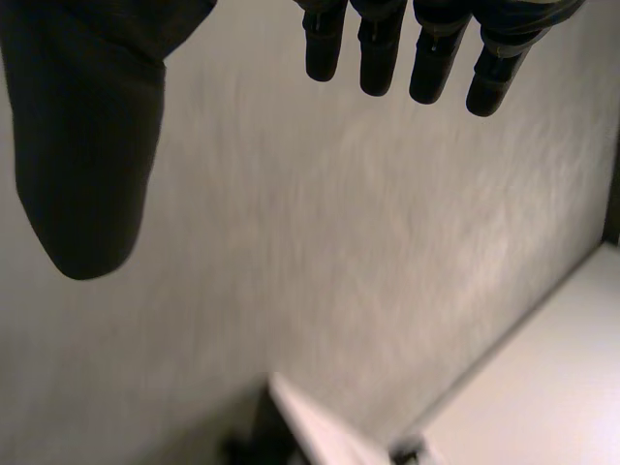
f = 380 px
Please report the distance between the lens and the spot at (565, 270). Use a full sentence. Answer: The camera is separated from the spot at (565, 270) by 1.93 meters.
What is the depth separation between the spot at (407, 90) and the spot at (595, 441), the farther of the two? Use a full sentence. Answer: The difference in camera distance, the spot at (595, 441) minus the spot at (407, 90), is 0.55 meters.
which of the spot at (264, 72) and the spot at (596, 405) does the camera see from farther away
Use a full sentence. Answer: Comparing the spot at (264, 72) with the spot at (596, 405), the object at greater depth is the spot at (596, 405).
